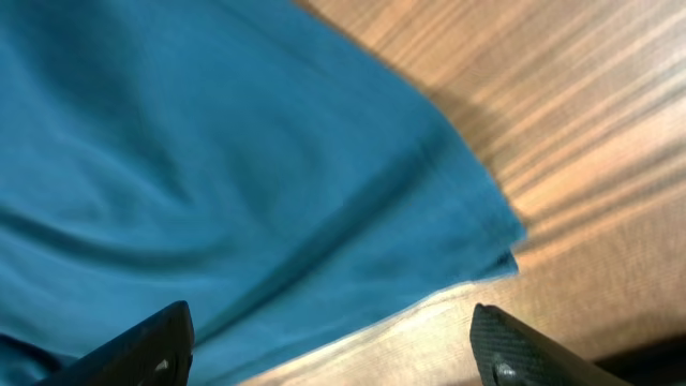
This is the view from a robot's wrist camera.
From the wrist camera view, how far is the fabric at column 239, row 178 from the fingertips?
13.5 centimetres
